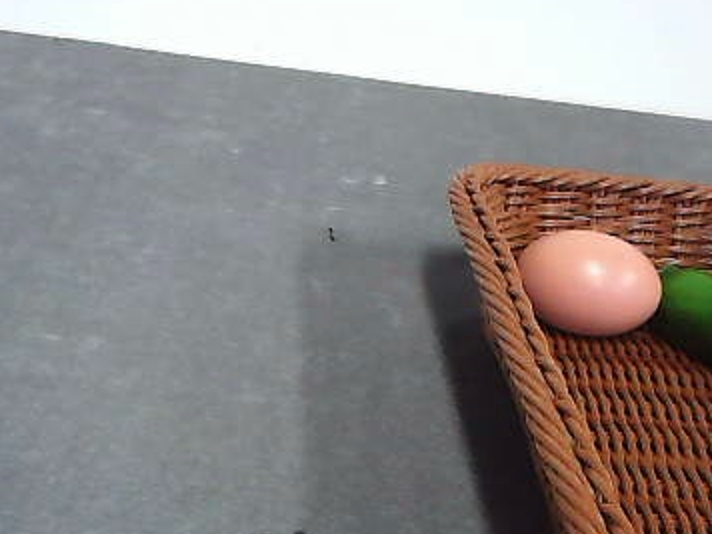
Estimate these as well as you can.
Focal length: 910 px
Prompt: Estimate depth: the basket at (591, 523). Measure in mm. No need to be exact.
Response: 217 millimetres

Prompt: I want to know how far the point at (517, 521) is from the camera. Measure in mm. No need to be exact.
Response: 305 millimetres

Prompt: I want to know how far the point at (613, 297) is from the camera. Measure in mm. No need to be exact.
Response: 381 millimetres

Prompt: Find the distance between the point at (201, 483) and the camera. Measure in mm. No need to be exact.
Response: 297 millimetres

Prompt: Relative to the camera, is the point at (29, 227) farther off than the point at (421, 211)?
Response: No

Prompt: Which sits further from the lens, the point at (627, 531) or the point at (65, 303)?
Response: The point at (65, 303)

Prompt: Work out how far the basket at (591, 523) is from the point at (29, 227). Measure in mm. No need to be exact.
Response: 315 millimetres

